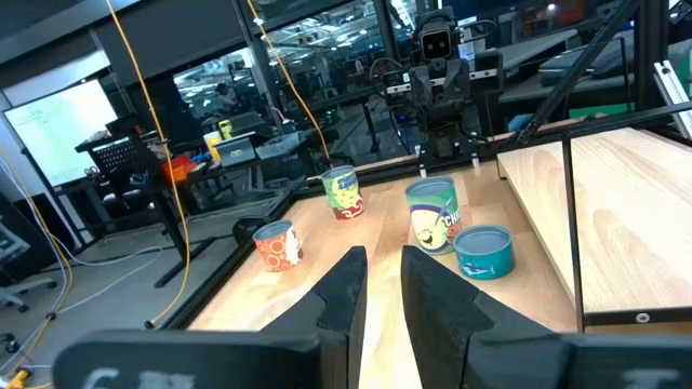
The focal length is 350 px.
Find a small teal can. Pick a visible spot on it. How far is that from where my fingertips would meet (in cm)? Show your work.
Where the fingertips would meet: pixel (381, 258), depth ≈ 11.0 cm
Small teal can: pixel (483, 241), depth ≈ 40.2 cm
Forward = object depth − fingertip depth = 40.2 − 11.0 = 29.2 cm
Right of the fingertips ≈ 14.5 cm
Down from the fingertips ≈ 3.1 cm
Straight-line distance = √(forward² + right² + down²) = √(29.2² + 14.5² + 3.1²) = 32.7 cm
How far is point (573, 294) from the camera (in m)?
0.262
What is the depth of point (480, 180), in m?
0.636
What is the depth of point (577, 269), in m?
0.240
